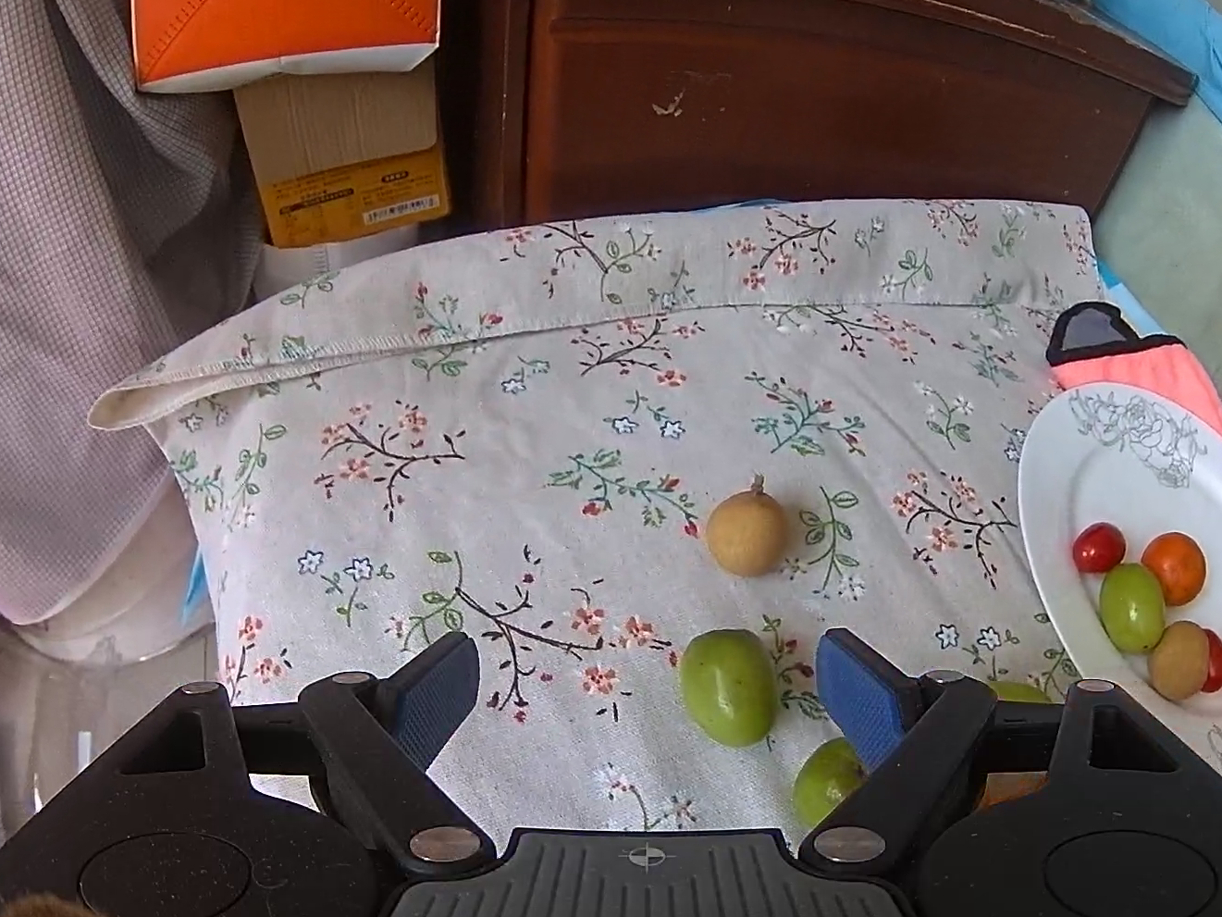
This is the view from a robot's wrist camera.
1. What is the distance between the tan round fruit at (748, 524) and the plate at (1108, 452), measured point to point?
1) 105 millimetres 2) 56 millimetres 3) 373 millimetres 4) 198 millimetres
4)
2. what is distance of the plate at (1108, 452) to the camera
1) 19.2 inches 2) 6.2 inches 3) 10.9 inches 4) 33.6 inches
3)
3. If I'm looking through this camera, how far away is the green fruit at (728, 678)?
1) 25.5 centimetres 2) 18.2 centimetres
2)
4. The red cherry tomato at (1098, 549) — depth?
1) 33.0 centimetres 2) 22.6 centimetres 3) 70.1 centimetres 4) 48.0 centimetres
2)
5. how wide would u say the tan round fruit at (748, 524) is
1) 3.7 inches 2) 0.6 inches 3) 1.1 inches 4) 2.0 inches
3)
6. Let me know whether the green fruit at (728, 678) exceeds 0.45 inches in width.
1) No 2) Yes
2)
